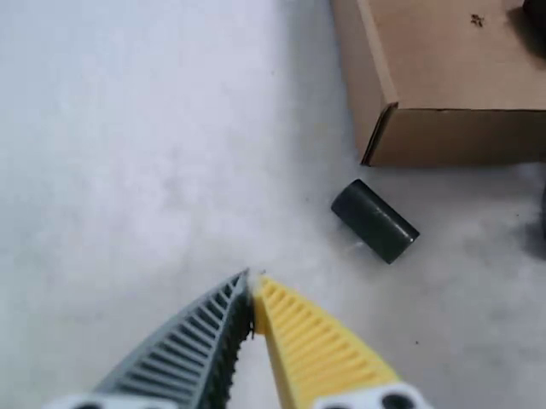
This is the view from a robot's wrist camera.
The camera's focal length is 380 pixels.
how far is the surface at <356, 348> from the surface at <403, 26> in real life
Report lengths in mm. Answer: 194 millimeters.
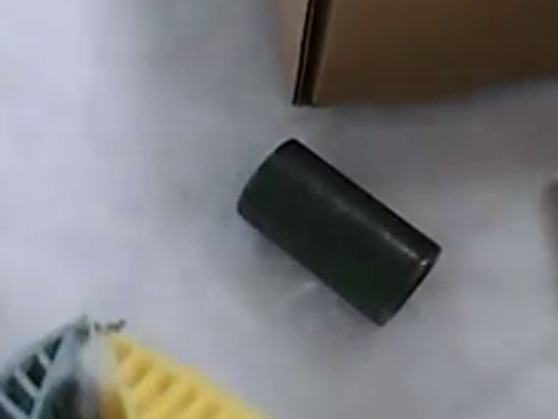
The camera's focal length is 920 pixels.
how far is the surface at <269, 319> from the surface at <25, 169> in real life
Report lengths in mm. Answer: 62 millimeters.
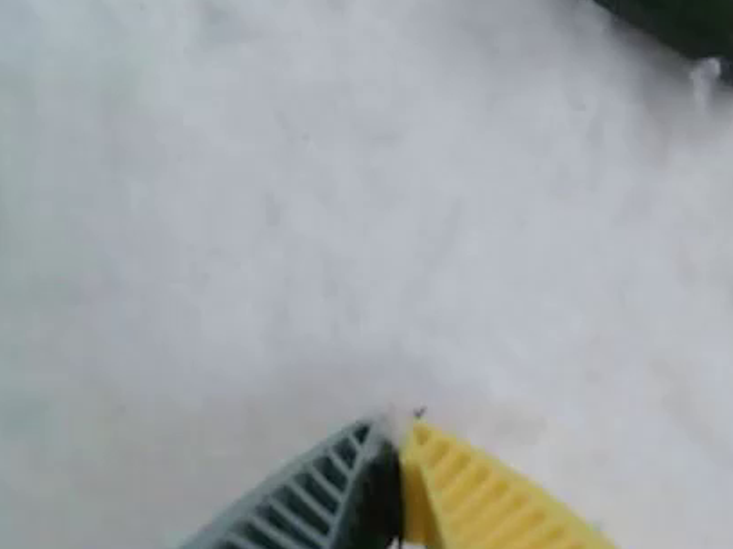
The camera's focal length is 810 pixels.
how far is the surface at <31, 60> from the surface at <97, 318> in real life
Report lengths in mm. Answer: 60 millimeters.
